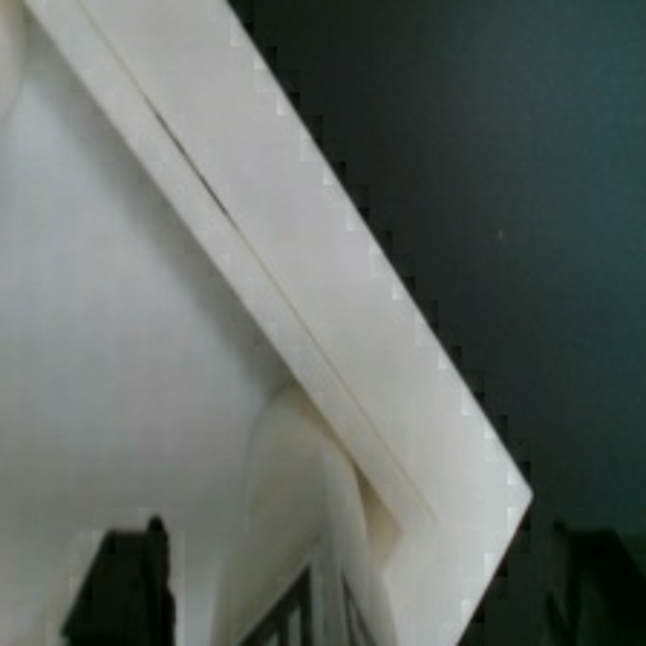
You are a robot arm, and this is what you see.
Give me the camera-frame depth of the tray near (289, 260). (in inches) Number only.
4.3
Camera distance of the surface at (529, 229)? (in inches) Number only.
5.7
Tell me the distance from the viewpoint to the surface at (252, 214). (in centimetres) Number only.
10.6
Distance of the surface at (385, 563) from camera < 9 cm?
nope
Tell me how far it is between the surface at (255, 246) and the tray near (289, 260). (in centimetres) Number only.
0.8
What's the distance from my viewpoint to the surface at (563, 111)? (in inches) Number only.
5.6
